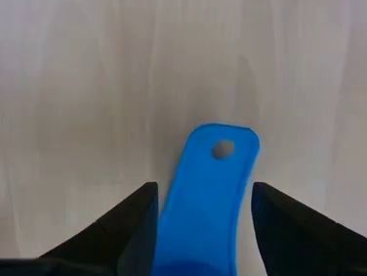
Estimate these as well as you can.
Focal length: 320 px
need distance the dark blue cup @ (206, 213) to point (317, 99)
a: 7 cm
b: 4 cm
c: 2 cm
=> a
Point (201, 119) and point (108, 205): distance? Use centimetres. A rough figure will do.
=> 6 cm
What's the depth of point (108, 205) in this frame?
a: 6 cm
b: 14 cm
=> b
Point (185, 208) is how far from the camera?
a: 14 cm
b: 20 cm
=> a
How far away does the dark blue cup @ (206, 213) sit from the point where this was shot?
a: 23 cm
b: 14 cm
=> b
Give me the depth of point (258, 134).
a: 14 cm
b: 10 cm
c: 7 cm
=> a
